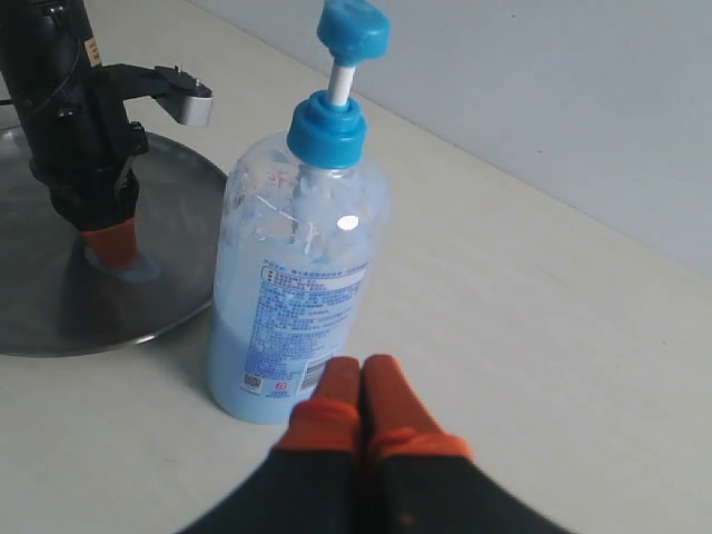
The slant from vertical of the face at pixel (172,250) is 88 degrees.
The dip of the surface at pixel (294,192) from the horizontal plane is 44 degrees.
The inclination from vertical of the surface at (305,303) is 2 degrees.
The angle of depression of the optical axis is 45 degrees.
